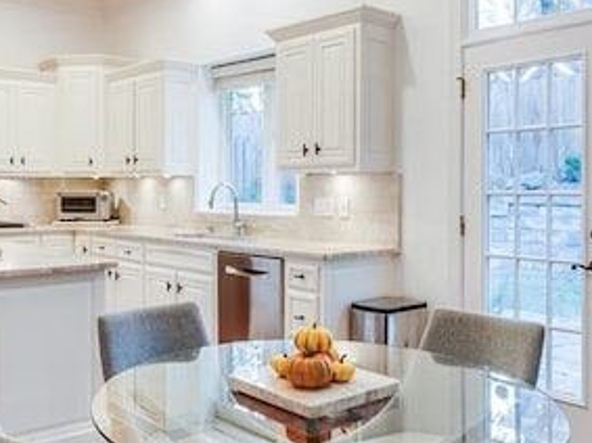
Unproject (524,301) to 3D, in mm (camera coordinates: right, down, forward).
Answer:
(1136, 402, 3638)

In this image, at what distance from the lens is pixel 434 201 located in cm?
400

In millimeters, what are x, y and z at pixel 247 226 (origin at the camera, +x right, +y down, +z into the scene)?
(-383, 36, 5232)

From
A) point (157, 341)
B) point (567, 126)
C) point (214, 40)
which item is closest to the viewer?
point (157, 341)

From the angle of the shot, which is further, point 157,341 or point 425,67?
point 425,67

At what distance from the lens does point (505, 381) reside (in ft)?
7.22

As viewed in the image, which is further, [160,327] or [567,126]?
[567,126]

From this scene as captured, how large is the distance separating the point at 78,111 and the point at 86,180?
88 cm

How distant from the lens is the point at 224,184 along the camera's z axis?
5.34m

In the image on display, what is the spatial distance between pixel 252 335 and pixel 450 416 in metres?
2.48

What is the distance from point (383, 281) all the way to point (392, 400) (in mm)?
2237

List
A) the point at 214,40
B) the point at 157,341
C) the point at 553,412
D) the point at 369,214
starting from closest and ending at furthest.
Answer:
the point at 553,412 → the point at 157,341 → the point at 369,214 → the point at 214,40

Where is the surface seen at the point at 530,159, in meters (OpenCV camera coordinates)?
(1.16, -0.32, 3.59)

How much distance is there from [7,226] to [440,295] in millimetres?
3715

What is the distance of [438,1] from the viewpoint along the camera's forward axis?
13.0 ft

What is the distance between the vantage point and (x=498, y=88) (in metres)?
3.70

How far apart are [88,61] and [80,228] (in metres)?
1.53

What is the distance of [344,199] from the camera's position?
4.49m

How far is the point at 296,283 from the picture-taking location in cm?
397

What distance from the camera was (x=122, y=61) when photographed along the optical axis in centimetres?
609

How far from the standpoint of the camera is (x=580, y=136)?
339 centimetres

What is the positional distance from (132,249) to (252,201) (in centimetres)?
101

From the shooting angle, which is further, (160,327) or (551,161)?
(551,161)
